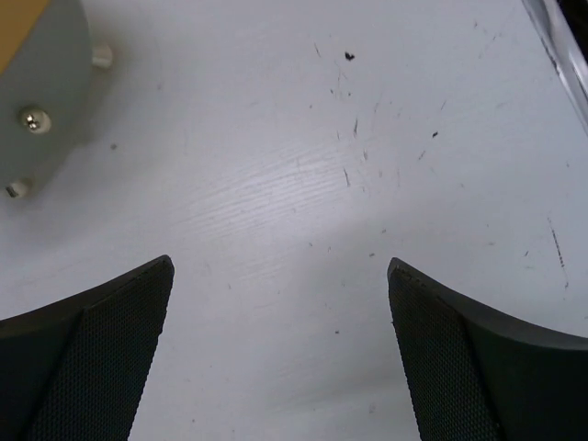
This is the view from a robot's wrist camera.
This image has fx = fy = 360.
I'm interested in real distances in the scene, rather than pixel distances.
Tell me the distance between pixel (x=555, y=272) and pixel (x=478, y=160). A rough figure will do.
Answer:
0.11m
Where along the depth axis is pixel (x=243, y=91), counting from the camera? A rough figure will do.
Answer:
0.33m
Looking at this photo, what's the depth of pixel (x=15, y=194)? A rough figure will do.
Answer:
0.36m
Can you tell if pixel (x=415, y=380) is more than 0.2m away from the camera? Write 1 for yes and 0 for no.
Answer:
0
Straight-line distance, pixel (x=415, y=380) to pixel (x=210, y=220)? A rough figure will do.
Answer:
0.25m
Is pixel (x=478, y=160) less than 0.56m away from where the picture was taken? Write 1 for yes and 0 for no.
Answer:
1
